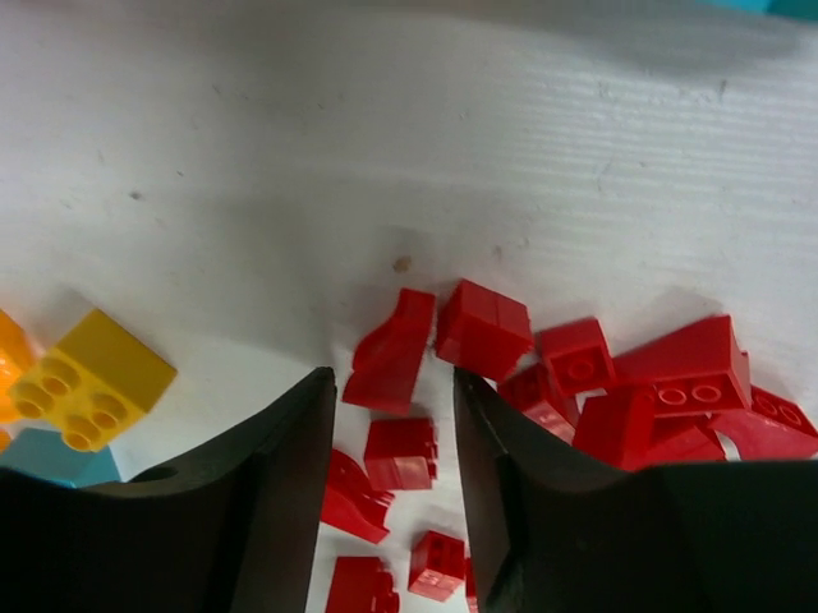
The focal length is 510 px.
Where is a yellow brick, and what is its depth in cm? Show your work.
Position in the image: (97, 382)
Edge pixels: (54, 424), (138, 340)
Size in pixels = sqrt((138 - 54)^2 + (424 - 340)^2) = 119 px
True size ≈ 3.5 cm
Depth = focal length * true size / size in pixels = 510 * 3.5 / 119 = 15.0 cm
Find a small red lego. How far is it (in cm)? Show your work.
Position in the image: (401, 447)
Edge pixels: (364, 454), (436, 454)
Size in pixels = 436 - 364 = 72 px
True size ≈ 2.2 cm
Depth = focal length * true size / size in pixels = 510 * 2.2 / 72 = 15.6 cm
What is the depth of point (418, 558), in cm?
19.6
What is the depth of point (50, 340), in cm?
15.9
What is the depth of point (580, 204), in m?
0.12
